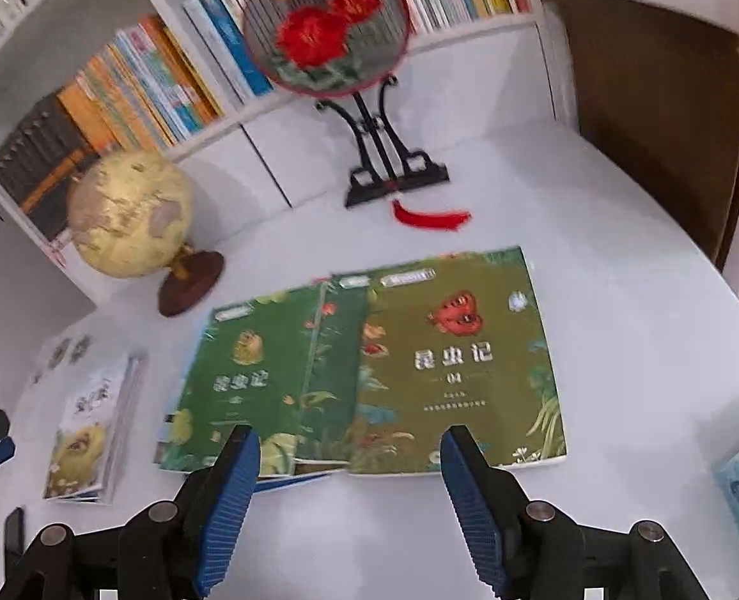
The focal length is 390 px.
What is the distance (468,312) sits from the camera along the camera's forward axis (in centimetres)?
35.3

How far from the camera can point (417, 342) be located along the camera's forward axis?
1.145ft

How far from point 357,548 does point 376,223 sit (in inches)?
15.56

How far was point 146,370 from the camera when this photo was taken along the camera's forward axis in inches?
19.68

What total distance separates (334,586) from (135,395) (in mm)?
396

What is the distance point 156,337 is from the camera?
547 mm

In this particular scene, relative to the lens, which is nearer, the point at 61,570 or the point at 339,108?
the point at 61,570

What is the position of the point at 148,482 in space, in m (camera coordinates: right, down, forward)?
(-0.249, 0.203, 0.359)

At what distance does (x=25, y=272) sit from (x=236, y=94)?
1.782m

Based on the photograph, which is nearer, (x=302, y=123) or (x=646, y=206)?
(x=646, y=206)

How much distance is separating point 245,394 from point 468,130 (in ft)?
1.674

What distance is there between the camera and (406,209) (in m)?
0.519

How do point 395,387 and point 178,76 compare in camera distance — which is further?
point 178,76

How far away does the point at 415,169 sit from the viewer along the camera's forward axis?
54.6 centimetres

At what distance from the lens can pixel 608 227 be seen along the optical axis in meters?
0.377

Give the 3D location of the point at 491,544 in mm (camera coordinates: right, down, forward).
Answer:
(27, 50, 69)

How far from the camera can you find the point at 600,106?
1.488 feet
